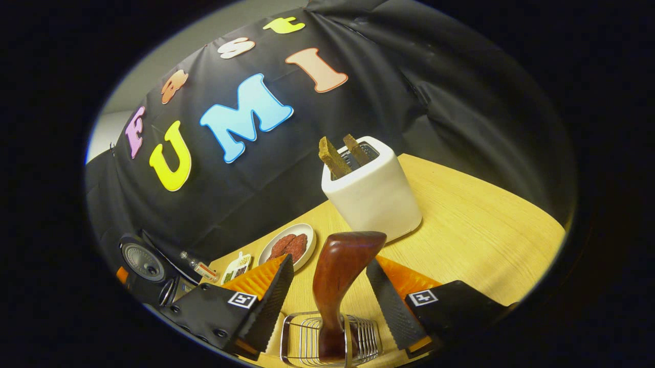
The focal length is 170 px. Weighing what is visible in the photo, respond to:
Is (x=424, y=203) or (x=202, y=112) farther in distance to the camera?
(x=202, y=112)

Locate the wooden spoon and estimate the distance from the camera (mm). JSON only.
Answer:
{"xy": [337, 276], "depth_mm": 83}

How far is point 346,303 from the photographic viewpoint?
0.622 ft

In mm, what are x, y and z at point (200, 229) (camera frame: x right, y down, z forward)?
(-644, 235, 604)

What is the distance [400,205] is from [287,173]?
0.492 meters

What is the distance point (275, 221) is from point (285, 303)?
462mm

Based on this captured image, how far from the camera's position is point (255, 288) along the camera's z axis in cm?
7.6

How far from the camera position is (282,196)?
64.2cm

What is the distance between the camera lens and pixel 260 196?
626 millimetres

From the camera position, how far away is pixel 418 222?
0.786 ft

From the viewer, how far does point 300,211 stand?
672 millimetres

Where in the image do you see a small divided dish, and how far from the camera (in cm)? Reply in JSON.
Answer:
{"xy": [236, 267], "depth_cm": 44.6}

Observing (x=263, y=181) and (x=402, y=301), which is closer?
(x=402, y=301)

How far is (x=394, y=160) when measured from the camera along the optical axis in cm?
19.9

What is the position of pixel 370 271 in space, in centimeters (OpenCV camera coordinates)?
(3.7, 8.7, 12.8)

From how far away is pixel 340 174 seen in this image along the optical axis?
22.7 centimetres

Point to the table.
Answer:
(476,230)

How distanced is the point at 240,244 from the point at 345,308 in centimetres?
67.5

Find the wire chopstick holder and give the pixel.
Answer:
(330, 340)

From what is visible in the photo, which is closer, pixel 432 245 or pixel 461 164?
pixel 432 245

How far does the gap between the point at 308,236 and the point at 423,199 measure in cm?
29.8

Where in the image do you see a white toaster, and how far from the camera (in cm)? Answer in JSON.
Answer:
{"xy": [373, 199], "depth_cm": 21.4}
